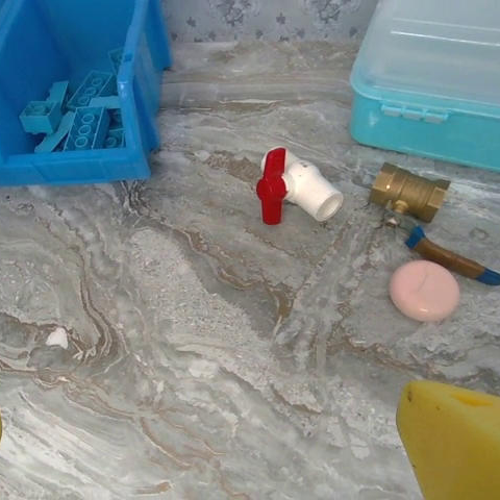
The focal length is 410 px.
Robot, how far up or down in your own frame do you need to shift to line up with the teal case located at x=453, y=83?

0.056 m up.

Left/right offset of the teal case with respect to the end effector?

0.200 m to the right.

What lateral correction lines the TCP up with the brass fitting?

0.180 m to the right.

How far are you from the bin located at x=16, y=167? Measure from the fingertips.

0.371 m.

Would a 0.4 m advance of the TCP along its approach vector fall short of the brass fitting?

Nope.

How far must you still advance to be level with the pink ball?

0.196 m.

